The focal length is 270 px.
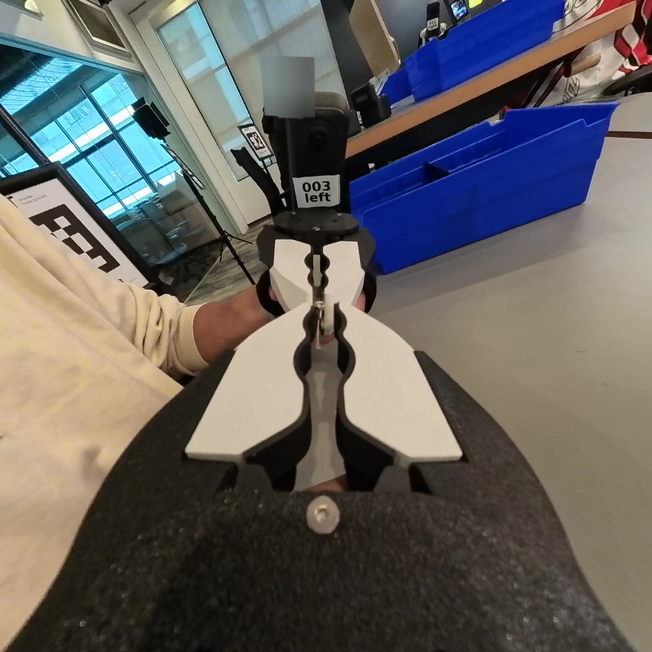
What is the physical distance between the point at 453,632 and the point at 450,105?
82.5 cm

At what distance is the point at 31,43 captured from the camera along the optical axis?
2.348 meters

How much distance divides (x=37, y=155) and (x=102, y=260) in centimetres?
100.8

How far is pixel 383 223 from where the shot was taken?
1.156ft

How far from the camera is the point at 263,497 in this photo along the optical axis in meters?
0.052

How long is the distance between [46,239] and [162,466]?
0.386m

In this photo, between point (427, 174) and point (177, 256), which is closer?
point (427, 174)

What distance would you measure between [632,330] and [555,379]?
2.83 inches

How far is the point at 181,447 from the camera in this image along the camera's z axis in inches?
2.52

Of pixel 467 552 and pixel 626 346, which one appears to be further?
pixel 626 346

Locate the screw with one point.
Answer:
[318, 332]

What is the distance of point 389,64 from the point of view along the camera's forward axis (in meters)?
0.960

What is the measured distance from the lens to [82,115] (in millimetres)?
3668

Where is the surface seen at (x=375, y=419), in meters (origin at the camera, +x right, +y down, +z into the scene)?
(0.013, 0.024, 0.071)

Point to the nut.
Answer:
(319,304)

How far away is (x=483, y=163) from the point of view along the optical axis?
30.8 centimetres

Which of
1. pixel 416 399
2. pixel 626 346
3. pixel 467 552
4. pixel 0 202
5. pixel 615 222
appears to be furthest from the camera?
pixel 615 222

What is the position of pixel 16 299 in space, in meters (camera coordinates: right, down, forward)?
(-0.282, -0.024, 0.250)

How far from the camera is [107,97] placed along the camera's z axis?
3.691 meters
